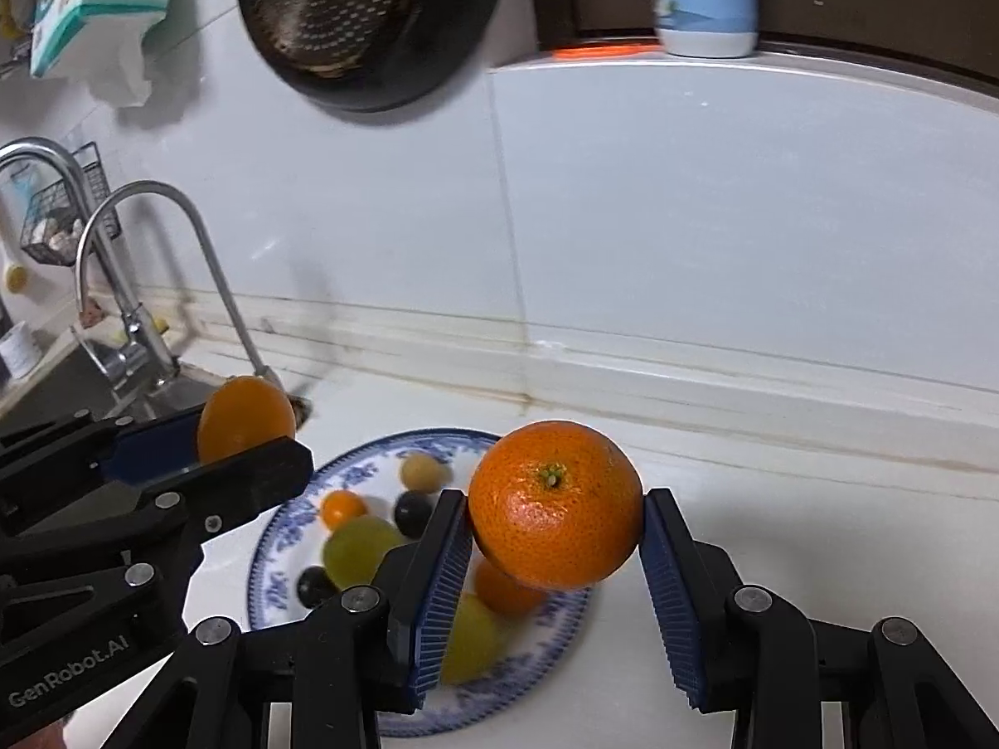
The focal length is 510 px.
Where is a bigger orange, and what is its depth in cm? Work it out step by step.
Pixel: (554, 496)
Endpoints: (468, 505), (642, 505)
Apparent size = 642 - 468 = 174 px
Physical size ≈ 3.8 cm
Depth = focal length × physical size / apparent size = 510 × 3.8 / 174 = 11.1 cm
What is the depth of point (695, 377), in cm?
34.1
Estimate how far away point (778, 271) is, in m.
0.28
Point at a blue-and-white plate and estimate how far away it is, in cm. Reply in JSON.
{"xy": [291, 541], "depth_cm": 29.3}
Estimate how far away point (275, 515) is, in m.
0.30
